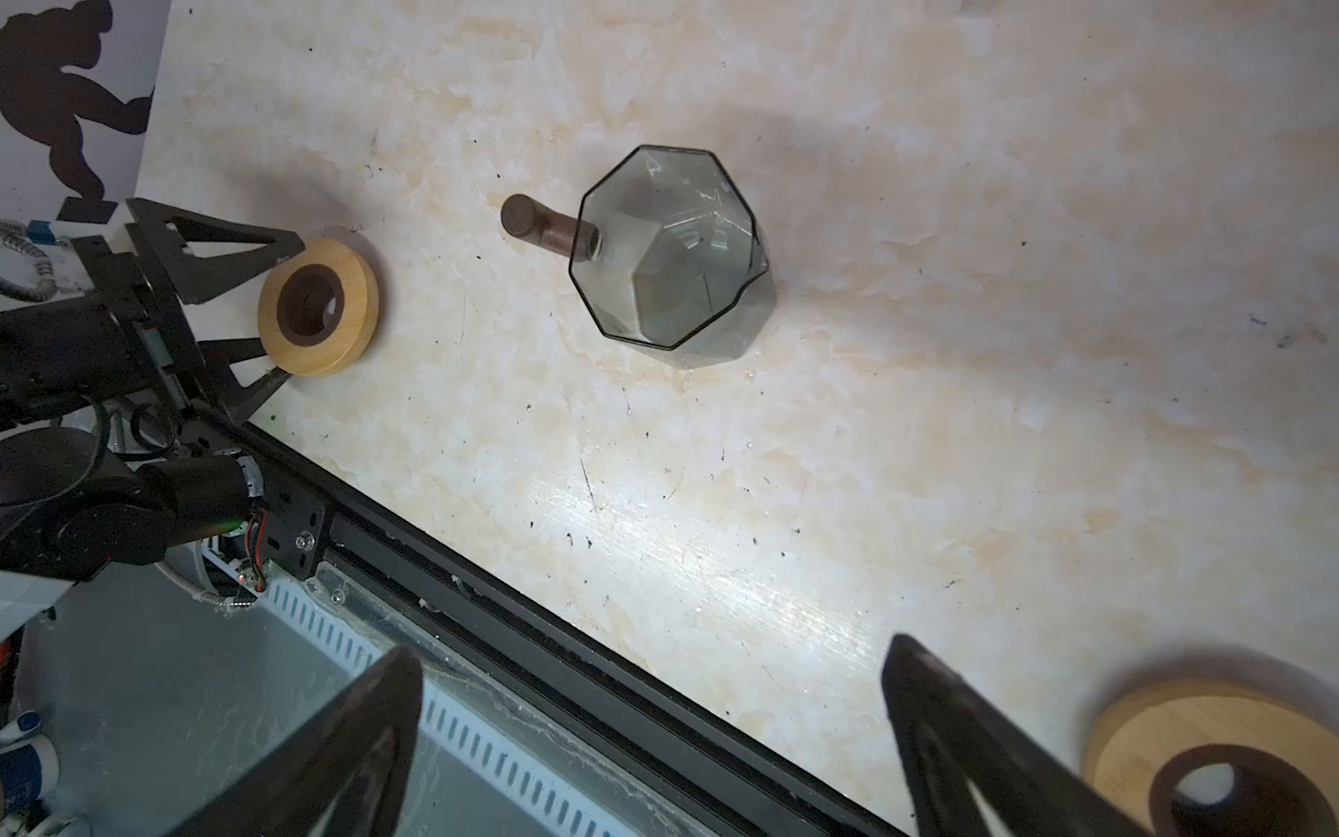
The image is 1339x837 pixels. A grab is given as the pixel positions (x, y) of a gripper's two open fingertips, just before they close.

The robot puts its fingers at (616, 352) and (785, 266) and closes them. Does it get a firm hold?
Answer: Yes

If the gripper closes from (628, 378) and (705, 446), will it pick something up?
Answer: No

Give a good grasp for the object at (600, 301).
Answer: [[688, 255], [753, 172]]

